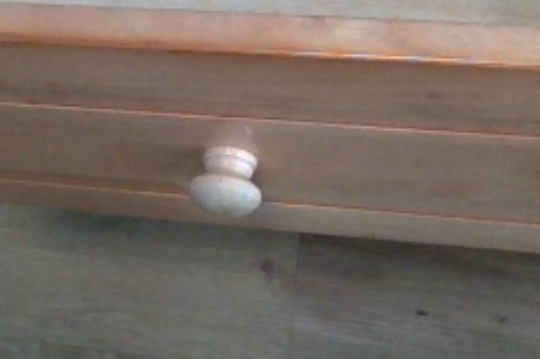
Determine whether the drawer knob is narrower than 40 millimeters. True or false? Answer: True
